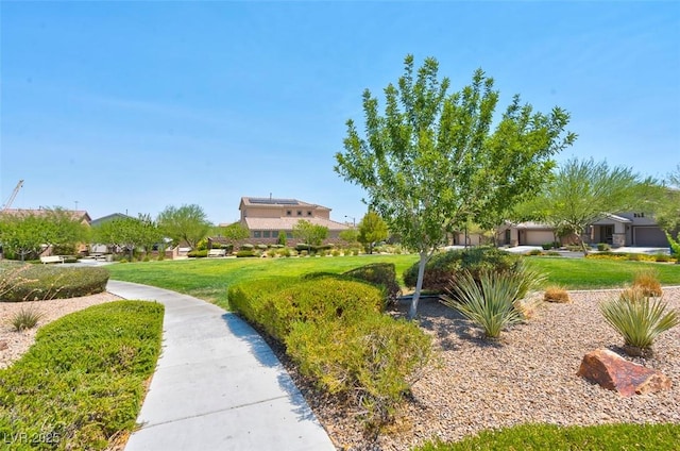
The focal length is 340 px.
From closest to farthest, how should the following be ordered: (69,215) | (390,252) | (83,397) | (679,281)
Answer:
1. (83,397)
2. (679,281)
3. (390,252)
4. (69,215)

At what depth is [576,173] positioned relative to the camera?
78.1 feet

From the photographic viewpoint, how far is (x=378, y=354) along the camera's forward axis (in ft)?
11.8

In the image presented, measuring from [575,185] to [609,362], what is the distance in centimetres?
2315

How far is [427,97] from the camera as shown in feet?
22.1

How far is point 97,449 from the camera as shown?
2859 millimetres

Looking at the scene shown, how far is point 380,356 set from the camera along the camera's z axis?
361 centimetres

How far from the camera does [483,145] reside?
5996 mm

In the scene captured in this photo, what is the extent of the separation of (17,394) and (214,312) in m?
5.21

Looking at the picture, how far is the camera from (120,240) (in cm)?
3228

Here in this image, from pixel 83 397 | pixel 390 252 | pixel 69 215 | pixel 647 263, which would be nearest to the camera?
pixel 83 397

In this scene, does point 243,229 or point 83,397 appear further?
point 243,229

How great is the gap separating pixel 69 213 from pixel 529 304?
50821 mm

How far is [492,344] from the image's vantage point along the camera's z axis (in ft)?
17.9

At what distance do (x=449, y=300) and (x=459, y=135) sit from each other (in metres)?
3.59

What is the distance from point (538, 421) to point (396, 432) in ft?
4.71

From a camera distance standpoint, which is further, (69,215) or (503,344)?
(69,215)

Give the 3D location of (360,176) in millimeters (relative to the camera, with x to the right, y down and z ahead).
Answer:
(419, -999, 6781)

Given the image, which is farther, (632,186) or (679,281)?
(632,186)

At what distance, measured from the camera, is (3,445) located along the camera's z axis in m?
2.48

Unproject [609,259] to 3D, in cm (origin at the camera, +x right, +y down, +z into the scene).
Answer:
(1588, 197, 1978)

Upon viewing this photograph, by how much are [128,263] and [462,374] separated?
1190 inches

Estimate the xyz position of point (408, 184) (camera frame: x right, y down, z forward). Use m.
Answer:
(1.31, -0.78, 6.43)
